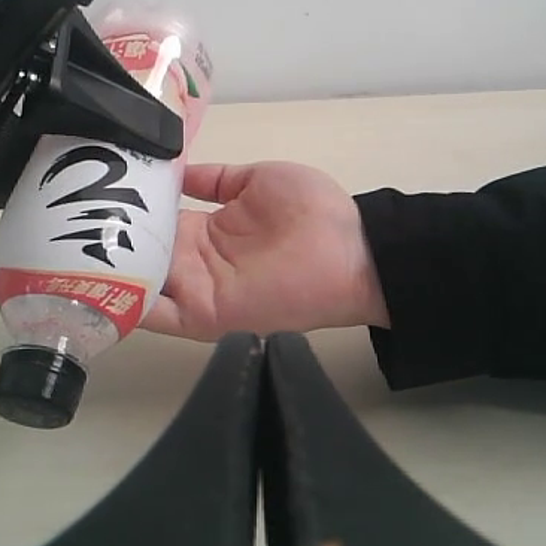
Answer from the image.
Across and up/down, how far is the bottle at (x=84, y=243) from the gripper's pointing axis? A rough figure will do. left: 6 centimetres, then down: 3 centimetres
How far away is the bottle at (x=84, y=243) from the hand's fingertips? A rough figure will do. 13 centimetres
